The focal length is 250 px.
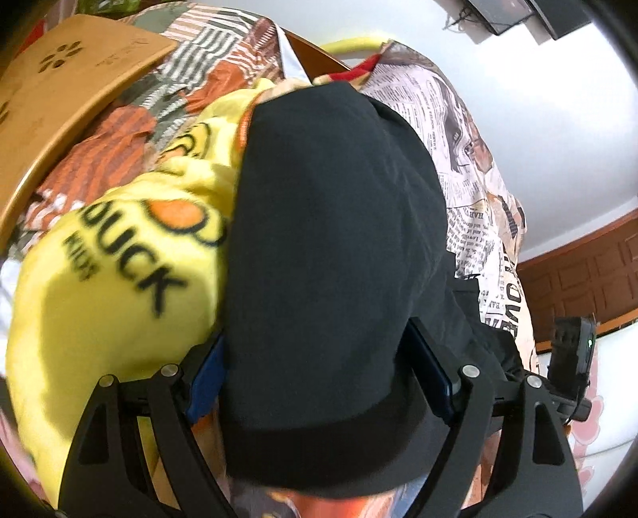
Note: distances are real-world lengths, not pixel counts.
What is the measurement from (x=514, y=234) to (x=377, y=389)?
2.480 ft

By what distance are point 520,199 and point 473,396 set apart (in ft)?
6.53

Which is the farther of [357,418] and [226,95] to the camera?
[226,95]

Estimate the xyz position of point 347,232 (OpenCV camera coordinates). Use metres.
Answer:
(0.011, -0.010, 0.096)

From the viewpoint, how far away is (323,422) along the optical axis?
0.07 metres

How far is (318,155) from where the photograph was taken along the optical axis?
0.10 metres

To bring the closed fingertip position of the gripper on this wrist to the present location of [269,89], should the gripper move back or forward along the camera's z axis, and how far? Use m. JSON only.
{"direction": "forward", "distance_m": 0.115}

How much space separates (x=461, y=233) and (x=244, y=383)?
1.126 ft

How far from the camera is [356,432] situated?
0.07 metres

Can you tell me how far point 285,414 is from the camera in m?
0.07

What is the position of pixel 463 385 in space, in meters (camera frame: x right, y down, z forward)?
(0.046, 0.041, 0.061)

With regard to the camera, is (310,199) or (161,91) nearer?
(310,199)

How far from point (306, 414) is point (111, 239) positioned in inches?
4.18

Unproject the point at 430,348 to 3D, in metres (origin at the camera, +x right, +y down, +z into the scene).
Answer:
(0.040, 0.033, 0.079)

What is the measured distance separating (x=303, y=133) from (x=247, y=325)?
0.291ft

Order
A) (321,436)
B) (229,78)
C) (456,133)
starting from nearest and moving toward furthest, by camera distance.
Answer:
(321,436), (456,133), (229,78)

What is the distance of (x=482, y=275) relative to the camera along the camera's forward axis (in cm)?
30.5

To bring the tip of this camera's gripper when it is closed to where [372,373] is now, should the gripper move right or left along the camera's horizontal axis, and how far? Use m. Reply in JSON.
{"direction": "right", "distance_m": 0.020}

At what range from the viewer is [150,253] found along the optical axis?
83 mm

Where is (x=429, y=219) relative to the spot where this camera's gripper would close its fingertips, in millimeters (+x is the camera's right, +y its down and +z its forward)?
(64, -57, 1)

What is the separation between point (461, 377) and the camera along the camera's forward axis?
63 mm

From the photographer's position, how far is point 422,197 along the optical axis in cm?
13.3

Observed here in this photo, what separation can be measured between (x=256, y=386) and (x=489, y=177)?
2.156ft

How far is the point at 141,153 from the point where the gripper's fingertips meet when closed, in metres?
0.26

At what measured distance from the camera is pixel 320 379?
77mm

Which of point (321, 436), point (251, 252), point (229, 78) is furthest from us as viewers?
point (229, 78)

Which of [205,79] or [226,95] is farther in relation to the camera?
[205,79]
